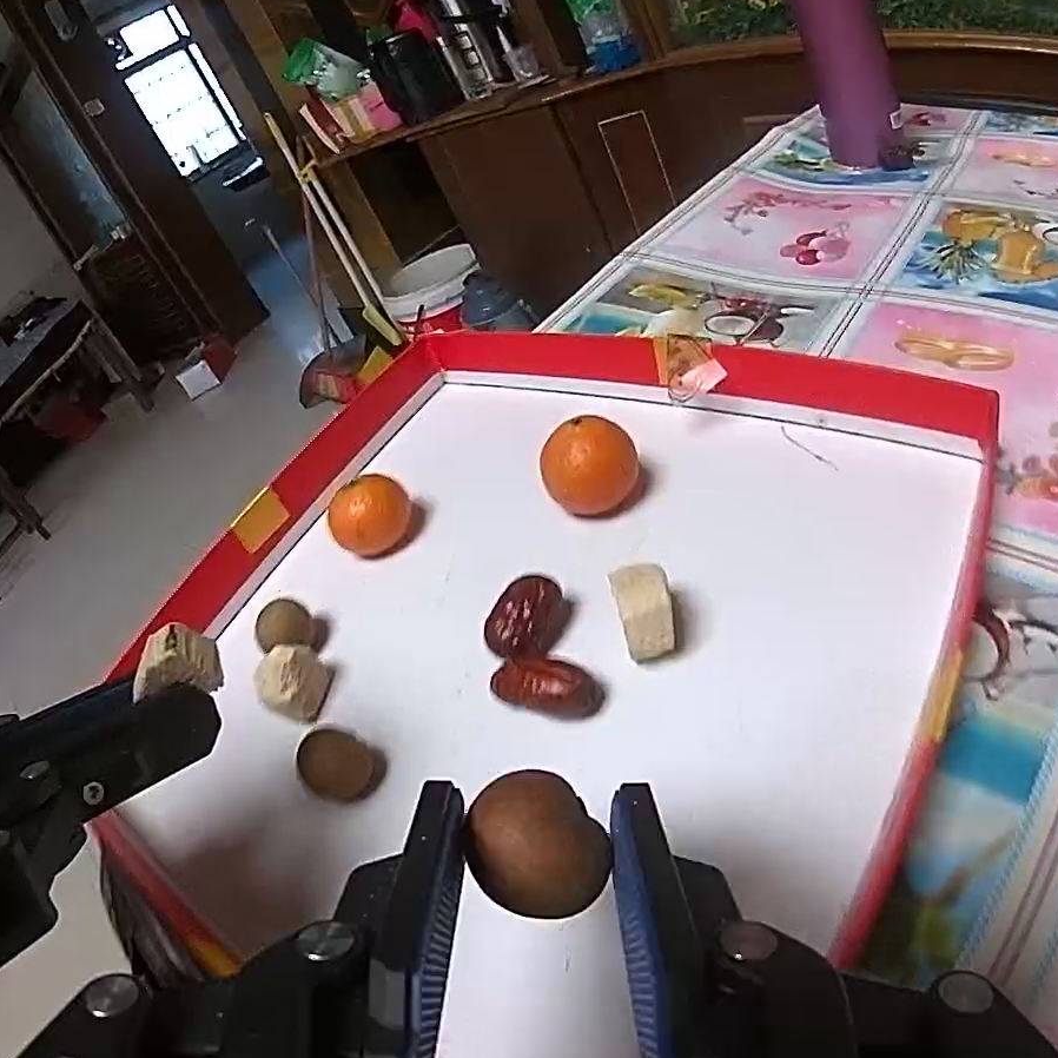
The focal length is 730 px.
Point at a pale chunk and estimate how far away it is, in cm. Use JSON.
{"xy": [642, 612], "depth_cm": 18.8}
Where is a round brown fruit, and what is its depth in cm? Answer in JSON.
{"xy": [540, 841], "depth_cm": 11.0}
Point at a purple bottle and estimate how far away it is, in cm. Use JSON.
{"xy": [837, 26], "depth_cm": 33.8}
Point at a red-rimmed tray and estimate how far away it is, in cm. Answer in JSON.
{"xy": [970, 574], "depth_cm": 16.7}
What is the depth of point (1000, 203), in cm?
32.5
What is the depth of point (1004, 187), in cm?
33.7
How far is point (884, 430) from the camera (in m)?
0.231
